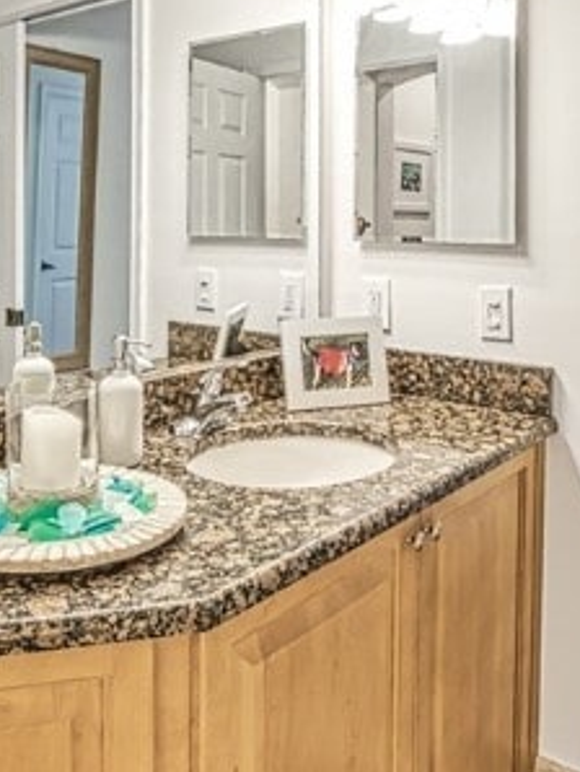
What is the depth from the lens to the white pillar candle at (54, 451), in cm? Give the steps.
Edges: (51, 405), (51, 496)
True span across the line of sight ≈ 11.6 cm
Span in pixels = 496 - 405 = 91 px
Focal length ≈ 890 px
Distance from the camera = focal length * true span / span in pixels = 890 * 11.6 / 91 = 113.5 cm
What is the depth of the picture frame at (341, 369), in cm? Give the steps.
Edges: (282, 364), (387, 364)
True span across the line of sight ≈ 22.3 cm
Span in pixels = 387 - 282 = 105 px
Distance from the camera = focal length * true span / span in pixels = 890 * 22.3 / 105 = 189.0 cm
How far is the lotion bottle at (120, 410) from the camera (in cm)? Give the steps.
Edges: (120, 336), (120, 467)
True span across the line of sight ≈ 21.7 cm
Span in pixels = 467 - 336 = 131 px
Distance from the camera = focal length * true span / span in pixels = 890 * 21.7 / 131 = 147.4 cm
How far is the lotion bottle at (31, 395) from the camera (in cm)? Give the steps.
Edges: (41, 334), (6, 467)
True span across the line of sight ≈ 19.3 cm
Span in pixels = sqrt((41 - 6)^2 + (467 - 334)^2) = 138 px
Distance from the camera = focal length * true span / span in pixels = 890 * 19.3 / 138 = 124.5 cm
